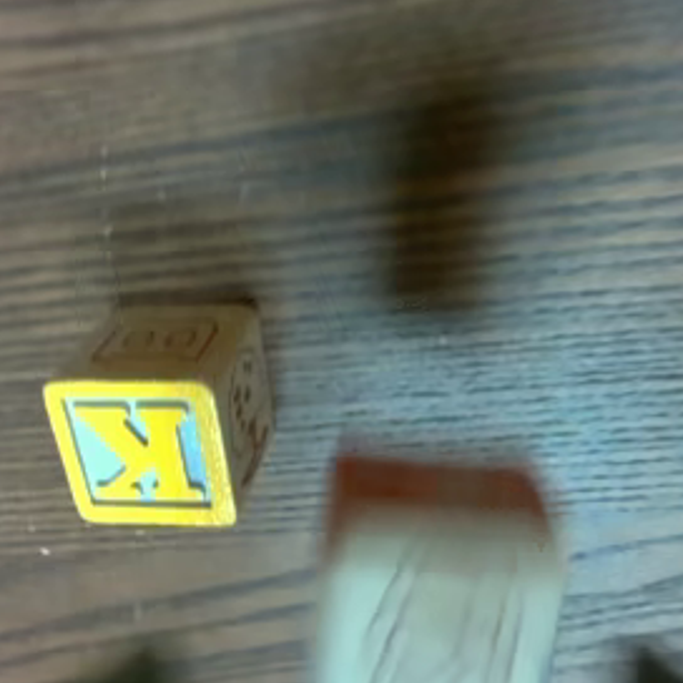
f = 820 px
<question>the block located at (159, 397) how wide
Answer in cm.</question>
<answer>Approx. 4.0cm</answer>
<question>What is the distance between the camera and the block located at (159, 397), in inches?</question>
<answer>Approx. 5.2in</answer>
